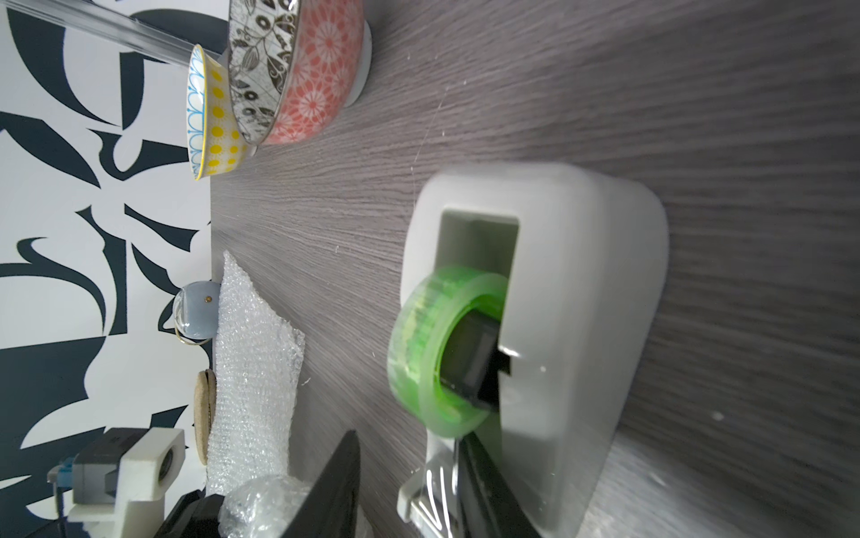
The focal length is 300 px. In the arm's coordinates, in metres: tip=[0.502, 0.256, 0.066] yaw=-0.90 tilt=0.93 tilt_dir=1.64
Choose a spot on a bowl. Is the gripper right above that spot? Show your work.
Bowl: pixel (219, 148)
Going straight down, the gripper lands at: (500, 403)
Offset right in the image ~ -0.285 m
Offset up in the image ~ 0.164 m
Image right, in the arm's axes = (cos(yaw), sin(yaw)) = (cos(-0.90), sin(-0.90)) = (0.622, -0.783)
Image up, in the arm's axes = (-sin(yaw), cos(yaw)) = (0.783, 0.622)
Move = offset right * image right + offset up * image up = -0.285 * (0.622, -0.783) + 0.164 * (0.783, 0.622) = (-0.049, 0.325) m
New position = tip + move = (0.502, 0.256) + (-0.049, 0.325) = (0.453, 0.581) m
Length of the move = sqrt((-0.049)**2 + 0.325**2) = 0.329 m
Lined up (within 0.02 m)? 0.329 >= 0.02, so no
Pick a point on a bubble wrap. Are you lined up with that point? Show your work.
Bubble wrap: pixel (258, 342)
Going straight down, the gripper lands at: (500, 403)
Offset right in the image ~ -0.303 m
Offset up in the image ~ -0.024 m (measured parallel to the ground, though from here the point appears above the landing spot)
Image right, in the arm's axes = (cos(yaw), sin(yaw)) = (cos(-0.90), sin(-0.90)) = (0.622, -0.783)
Image up, in the arm's axes = (-sin(yaw), cos(yaw)) = (0.783, 0.622)
Move = offset right * image right + offset up * image up = -0.303 * (0.622, -0.783) + (-0.024) * (0.783, 0.622) = (-0.207, 0.222) m
New position = tip + move = (0.502, 0.256) + (-0.207, 0.222) = (0.295, 0.478) m
Length of the move = sqrt((-0.207)**2 + 0.222**2) = 0.304 m
Lined up (within 0.02 m)? 0.304 >= 0.02, so no
